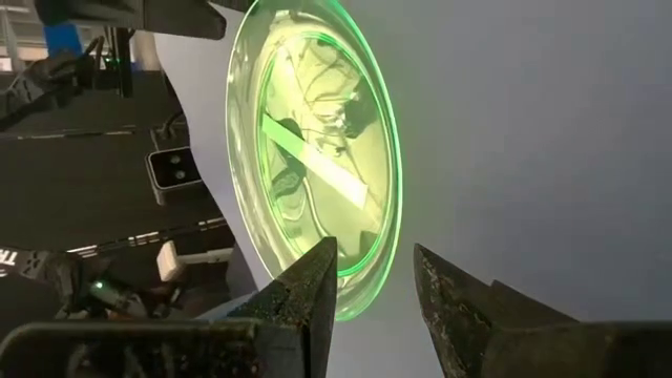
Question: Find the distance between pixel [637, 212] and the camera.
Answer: approximately 77 millimetres

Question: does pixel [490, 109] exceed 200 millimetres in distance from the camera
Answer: nope

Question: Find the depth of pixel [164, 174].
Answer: approximately 312 millimetres

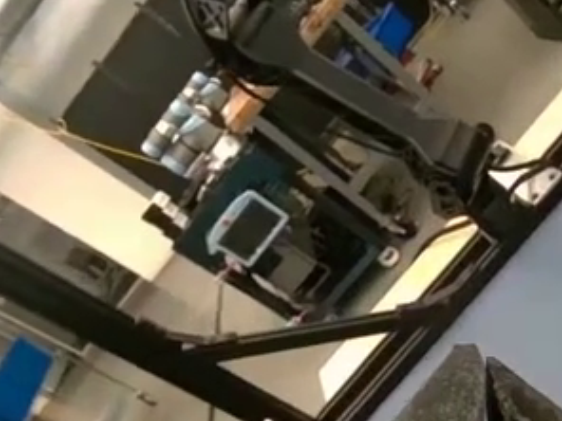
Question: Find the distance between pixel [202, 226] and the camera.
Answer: approximately 2846 millimetres

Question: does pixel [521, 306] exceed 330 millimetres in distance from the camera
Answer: yep

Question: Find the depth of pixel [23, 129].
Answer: approximately 4999 millimetres

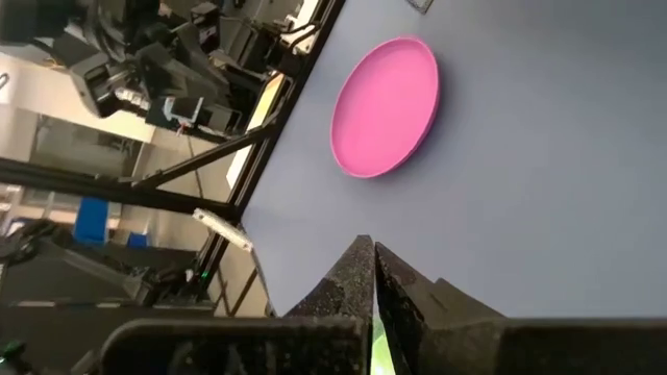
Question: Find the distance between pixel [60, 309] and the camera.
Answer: approximately 2357 millimetres

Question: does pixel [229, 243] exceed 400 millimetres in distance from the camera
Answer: yep

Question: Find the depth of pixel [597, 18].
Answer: approximately 292 millimetres

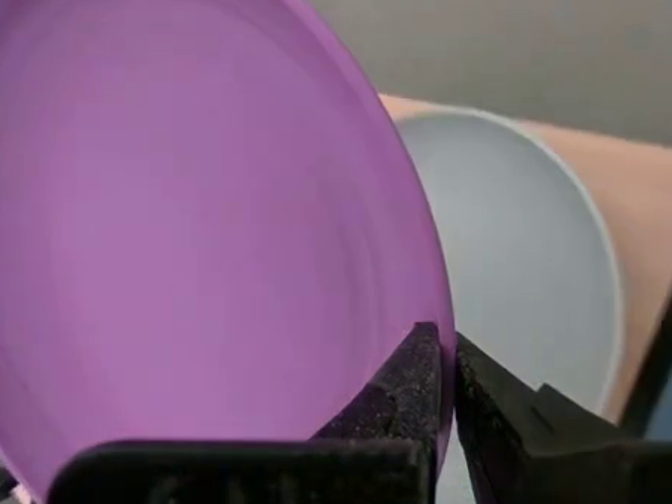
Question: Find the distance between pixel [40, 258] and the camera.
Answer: approximately 184 millimetres

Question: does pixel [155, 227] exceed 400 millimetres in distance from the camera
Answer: nope

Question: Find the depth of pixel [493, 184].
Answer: approximately 250 millimetres

